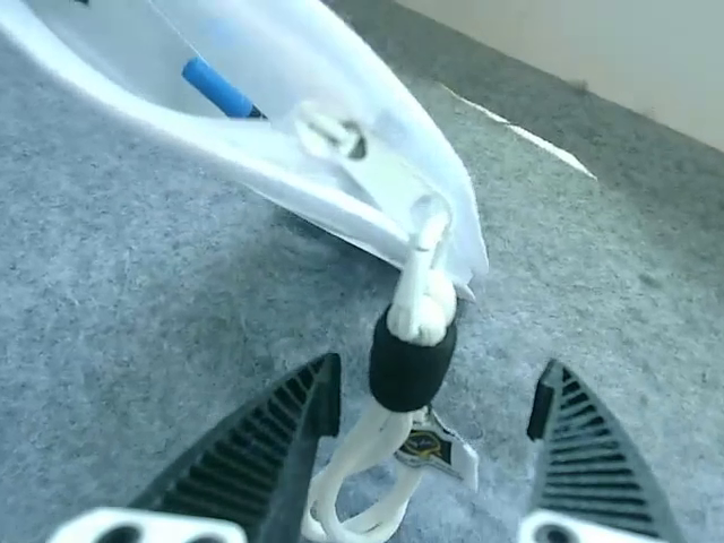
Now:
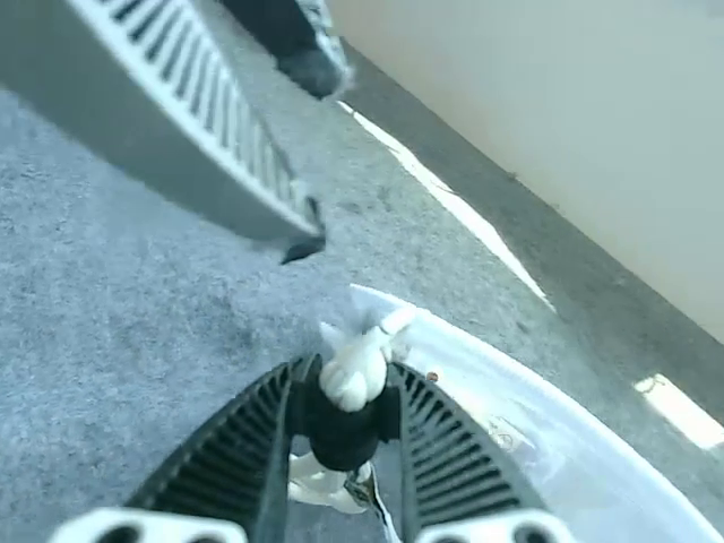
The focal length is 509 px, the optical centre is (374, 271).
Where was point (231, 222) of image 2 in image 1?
moved
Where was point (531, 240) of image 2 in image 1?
[627, 161]
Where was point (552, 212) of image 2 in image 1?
[645, 121]
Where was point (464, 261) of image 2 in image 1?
[546, 207]
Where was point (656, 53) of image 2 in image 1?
out of view
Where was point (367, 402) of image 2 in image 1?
moved
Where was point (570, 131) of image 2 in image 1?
[653, 8]
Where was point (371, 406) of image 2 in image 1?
moved
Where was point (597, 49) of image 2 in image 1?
out of view
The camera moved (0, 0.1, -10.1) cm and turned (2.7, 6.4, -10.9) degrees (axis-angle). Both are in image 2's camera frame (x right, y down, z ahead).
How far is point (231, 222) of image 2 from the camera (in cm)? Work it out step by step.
Match in image 1: it moved, so can't triangulate
Depth ≈ 9.2 cm
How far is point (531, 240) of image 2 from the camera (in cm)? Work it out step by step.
Match in image 1: (627, 161)
Lens distortion: small
With the camera's turn undone = (627, 161) rotated by (-2.7, -6.4, 10.9) degrees = (571, 232)
Disparity in x = 571 - 531 = 40 px
Pixels from centre = 571 - 374 = 197 px
Depth = (focal length * move right - pixels from centre * move ahead) / disparity = (509 * 0 - 197 * (-10.1)) / 40 = (0 - (-1989.7)) / 40 = 1989.7 / 40 = 49.7 cm
